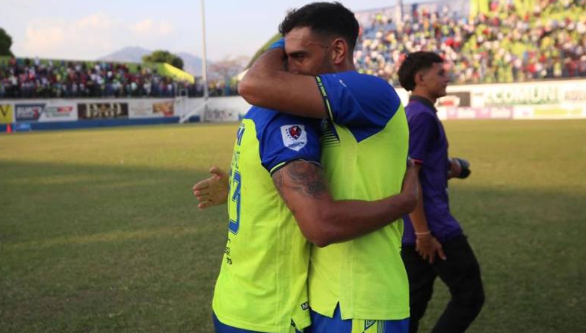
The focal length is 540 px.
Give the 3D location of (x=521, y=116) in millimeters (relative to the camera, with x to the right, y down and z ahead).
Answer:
(14427, -3211, 35052)

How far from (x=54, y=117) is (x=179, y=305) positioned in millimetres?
39576

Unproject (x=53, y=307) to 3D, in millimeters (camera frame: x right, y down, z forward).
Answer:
(-2102, 1242, 4706)

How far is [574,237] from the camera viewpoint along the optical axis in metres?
6.78

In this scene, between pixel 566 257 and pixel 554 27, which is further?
pixel 554 27

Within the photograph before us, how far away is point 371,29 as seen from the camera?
54594mm

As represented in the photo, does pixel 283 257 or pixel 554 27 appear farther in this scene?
pixel 554 27

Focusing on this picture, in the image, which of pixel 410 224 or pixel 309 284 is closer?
pixel 309 284

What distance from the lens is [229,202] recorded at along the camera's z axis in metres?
2.04

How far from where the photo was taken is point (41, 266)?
588cm

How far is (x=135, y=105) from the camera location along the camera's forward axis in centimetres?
4546

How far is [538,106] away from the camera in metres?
34.6

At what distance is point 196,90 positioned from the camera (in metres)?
51.2

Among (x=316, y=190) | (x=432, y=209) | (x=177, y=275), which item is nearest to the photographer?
(x=316, y=190)

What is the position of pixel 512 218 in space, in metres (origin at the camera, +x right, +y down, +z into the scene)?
(3.12, 0.74, 7.94)

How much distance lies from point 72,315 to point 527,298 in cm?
390

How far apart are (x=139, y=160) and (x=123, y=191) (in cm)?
561

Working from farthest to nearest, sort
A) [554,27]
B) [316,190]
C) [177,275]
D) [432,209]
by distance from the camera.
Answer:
[554,27] → [177,275] → [432,209] → [316,190]

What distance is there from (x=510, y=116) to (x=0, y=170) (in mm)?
30595

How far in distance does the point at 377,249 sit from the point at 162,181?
10.5 m

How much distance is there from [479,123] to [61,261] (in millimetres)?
28353

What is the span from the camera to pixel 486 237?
22.6 feet

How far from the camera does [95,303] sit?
4.82m
